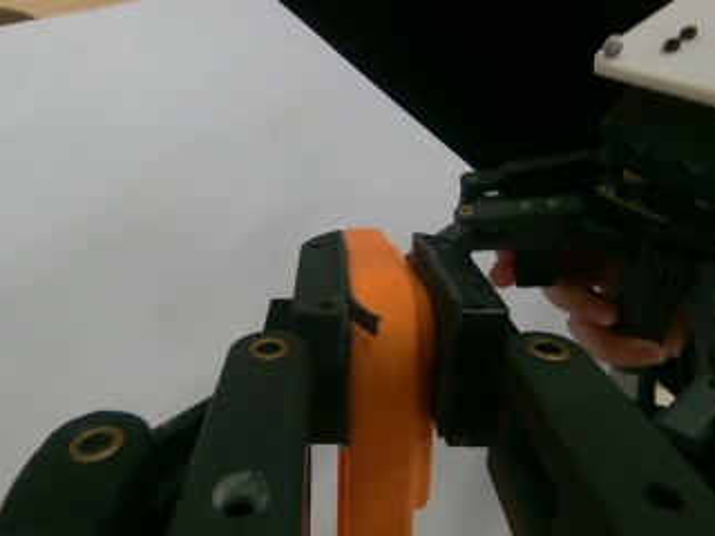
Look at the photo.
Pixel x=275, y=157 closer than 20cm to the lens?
Nope
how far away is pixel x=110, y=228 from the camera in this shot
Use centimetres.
26.2cm or so.
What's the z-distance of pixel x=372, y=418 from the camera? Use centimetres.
About 8.8cm.
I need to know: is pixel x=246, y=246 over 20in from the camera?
Nope
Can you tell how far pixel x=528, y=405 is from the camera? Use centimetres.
It's about 6.6cm away.
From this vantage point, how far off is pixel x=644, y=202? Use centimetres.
That's 17.8cm.
